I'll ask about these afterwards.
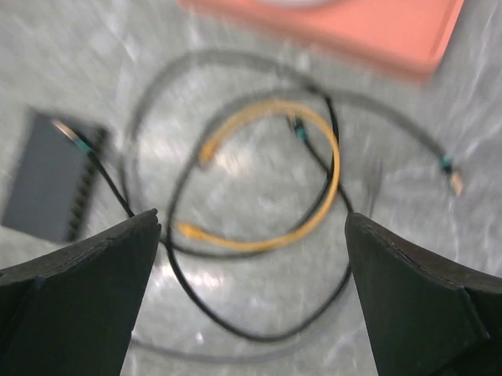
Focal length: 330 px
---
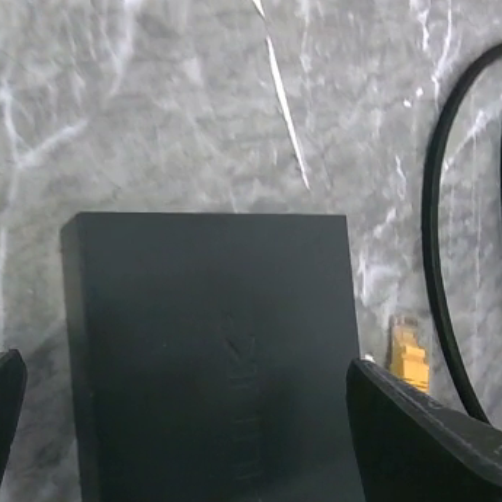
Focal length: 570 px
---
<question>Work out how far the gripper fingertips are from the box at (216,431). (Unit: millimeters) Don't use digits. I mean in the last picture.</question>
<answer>thirty-seven millimetres</answer>
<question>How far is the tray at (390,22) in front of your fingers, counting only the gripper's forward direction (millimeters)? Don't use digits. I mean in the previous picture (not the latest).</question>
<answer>three hundred eight millimetres</answer>
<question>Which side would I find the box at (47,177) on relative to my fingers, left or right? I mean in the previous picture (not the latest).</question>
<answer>left</answer>
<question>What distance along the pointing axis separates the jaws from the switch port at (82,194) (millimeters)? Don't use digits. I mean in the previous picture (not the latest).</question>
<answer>one hundred seventy-two millimetres</answer>
